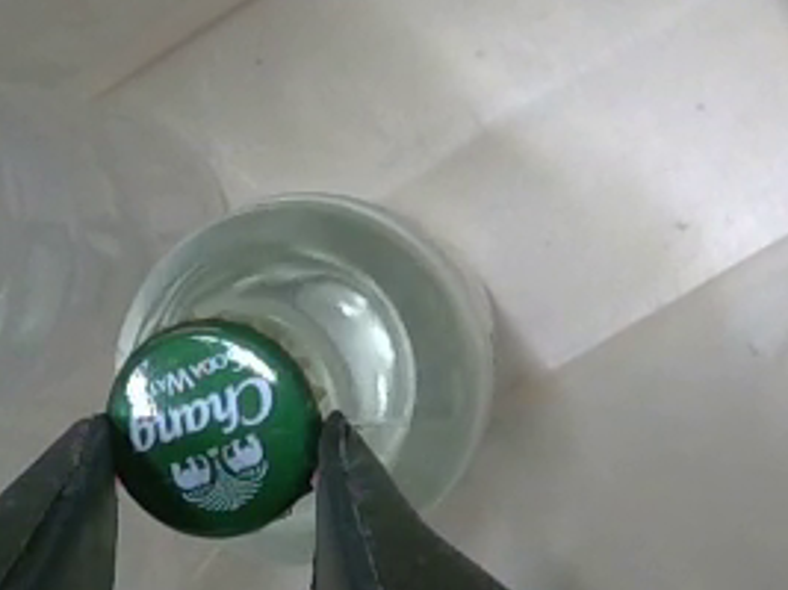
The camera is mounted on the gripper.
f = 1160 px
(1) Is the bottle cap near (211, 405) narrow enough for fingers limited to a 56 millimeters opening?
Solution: yes
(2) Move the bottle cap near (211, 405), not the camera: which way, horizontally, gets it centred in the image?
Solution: right
